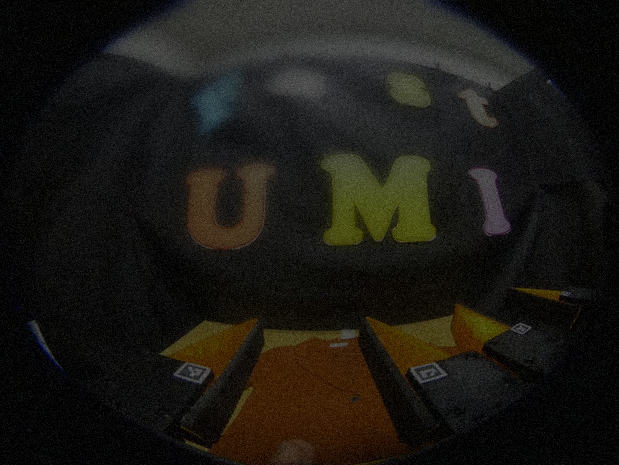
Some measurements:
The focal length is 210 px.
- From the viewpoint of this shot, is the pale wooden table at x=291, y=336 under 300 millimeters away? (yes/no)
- no
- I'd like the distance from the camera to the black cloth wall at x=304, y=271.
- 575 millimeters
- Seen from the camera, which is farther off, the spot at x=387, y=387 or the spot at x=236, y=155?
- the spot at x=236, y=155
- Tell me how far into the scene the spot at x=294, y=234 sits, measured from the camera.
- 579 millimeters
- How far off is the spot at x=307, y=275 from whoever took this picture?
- 575 millimeters
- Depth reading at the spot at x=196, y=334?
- 546 millimeters
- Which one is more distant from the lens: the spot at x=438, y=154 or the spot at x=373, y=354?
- the spot at x=438, y=154
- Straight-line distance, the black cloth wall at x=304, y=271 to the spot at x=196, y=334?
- 462 millimeters
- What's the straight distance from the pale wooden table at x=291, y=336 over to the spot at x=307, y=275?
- 248 millimeters
